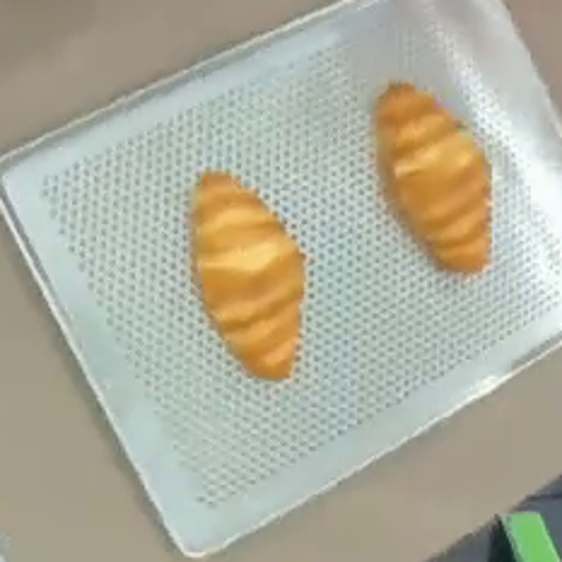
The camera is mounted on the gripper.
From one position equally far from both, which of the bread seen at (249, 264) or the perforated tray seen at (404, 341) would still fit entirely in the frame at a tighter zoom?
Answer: the bread
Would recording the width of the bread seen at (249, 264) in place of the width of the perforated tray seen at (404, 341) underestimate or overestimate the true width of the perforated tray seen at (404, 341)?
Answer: underestimate
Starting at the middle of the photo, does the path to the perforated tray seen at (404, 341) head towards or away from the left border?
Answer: away from
